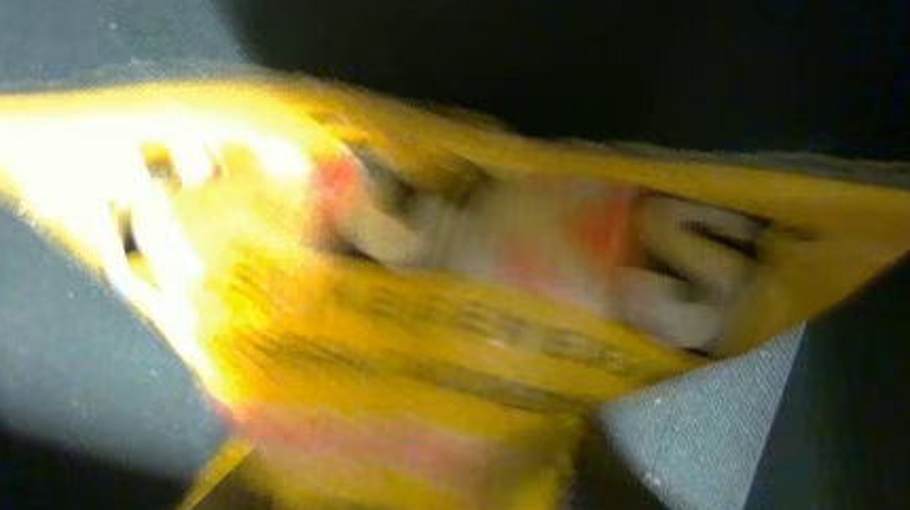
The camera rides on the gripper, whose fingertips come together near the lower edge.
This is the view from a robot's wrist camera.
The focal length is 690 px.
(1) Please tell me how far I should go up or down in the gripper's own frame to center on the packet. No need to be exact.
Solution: Up: 3 cm.
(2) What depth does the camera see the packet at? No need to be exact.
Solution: About 8 cm.
